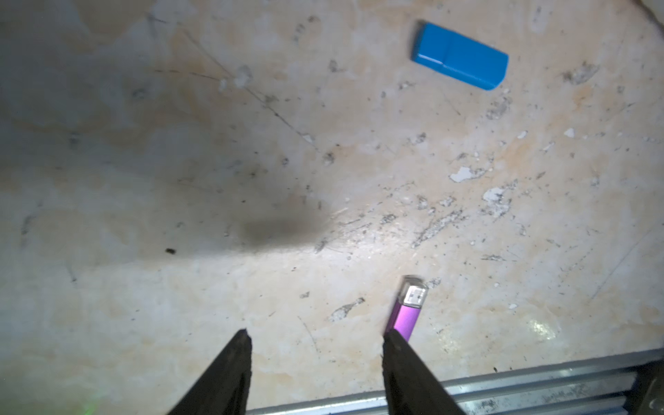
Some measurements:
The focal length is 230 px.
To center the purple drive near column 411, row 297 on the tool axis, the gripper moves 0.059 m right and 0.036 m down.
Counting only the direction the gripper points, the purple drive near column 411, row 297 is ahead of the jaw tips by 0.054 m.
